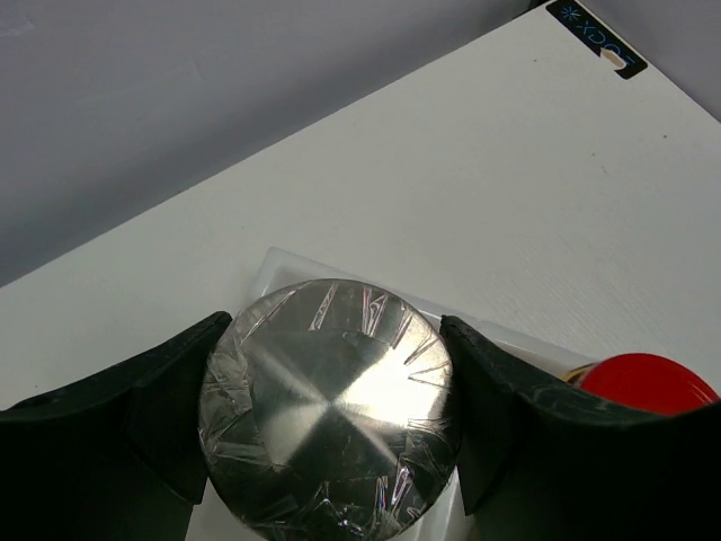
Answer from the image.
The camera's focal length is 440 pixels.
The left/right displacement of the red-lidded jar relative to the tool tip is 0.117 meters to the right.
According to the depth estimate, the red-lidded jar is 0.166 meters from the camera.
